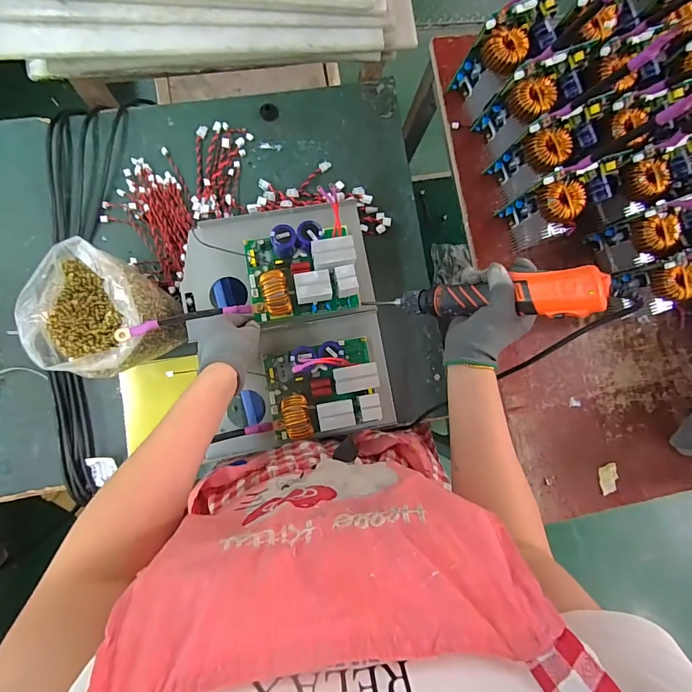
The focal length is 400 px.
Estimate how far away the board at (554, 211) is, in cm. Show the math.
Edges: (513, 243), (613, 182)
Actual size ≈ 17.1 cm
Apparent size = √((613 - 513)² + (243 - 182)²) = 117 px
Depth = focal length · actual size / apparent size = 400 · 17.1 / 117 = 58.5 cm
